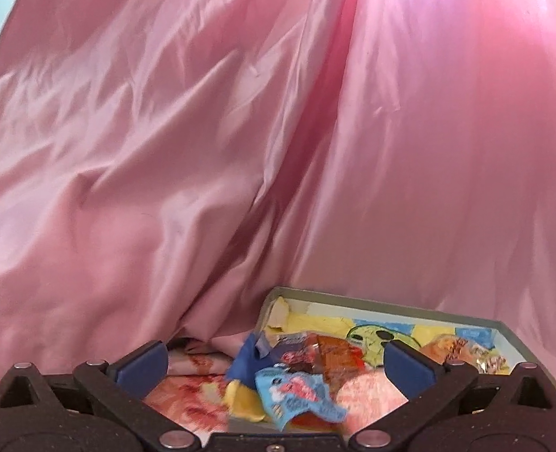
| the surface at <45, 208> camera range | 22.5 centimeters |
| the dark blue wrapper seen at <247, 359> depth estimate | 26.0 centimeters |
| camera-nearest of the brown packet seen at <332, 350> and the light blue packet seen at <299, 392> | the light blue packet |
| Euclidean the pink round snack seen at <365, 397>–the shallow grey box seen at <384, 305> | 20.5 centimeters |
| camera range to the pink round snack seen at <365, 397> | 22.9 centimeters |
| more distant of the surface at <165, 451> / the surface at <290, 156> | the surface at <290, 156> |
| the dark blue wrapper seen at <247, 359> ↔ the light blue packet seen at <299, 392> distance | 5.9 centimeters |
